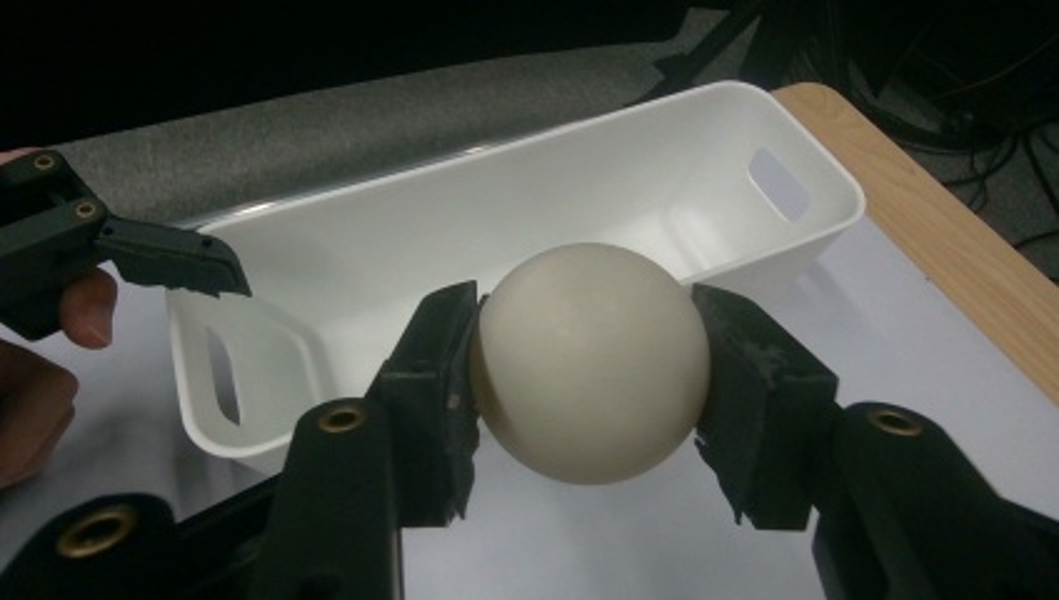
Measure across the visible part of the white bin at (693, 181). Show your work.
True span ≈ 27.9 cm
Edges: (176, 369), (820, 145)
Span in pixels = sqrt((820 - 176)^2 + (369 - 145)^2) = 682 px
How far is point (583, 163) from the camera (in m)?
0.272
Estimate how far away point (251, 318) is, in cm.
24.5
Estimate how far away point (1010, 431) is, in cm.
28.4
